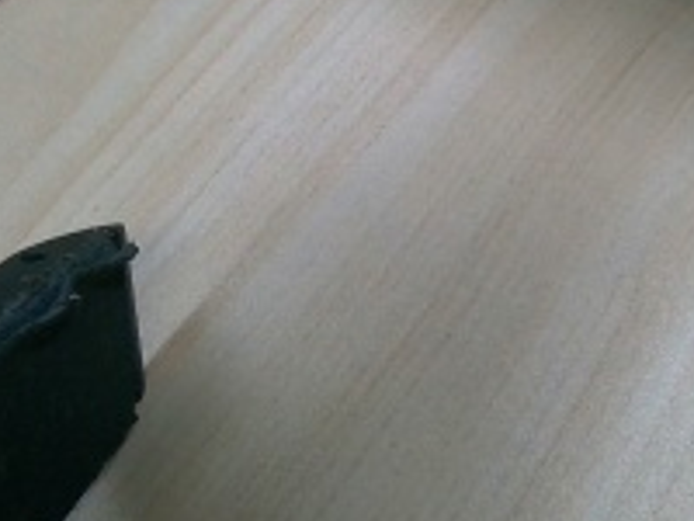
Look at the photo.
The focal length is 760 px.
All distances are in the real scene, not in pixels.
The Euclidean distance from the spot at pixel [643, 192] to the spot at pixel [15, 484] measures 8.4 centimeters.
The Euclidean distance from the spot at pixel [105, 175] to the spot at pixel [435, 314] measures 5.3 centimeters.
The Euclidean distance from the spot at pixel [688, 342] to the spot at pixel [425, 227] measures 3.9 centimeters.
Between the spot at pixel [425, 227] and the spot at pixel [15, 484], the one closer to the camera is the spot at pixel [15, 484].
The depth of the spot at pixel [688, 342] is 9.5 centimeters.
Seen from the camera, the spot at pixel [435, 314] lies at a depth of 10.1 centimeters.
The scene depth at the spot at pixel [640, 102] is 11.0 centimeters.
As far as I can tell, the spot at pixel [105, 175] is 11.5 centimeters from the camera.
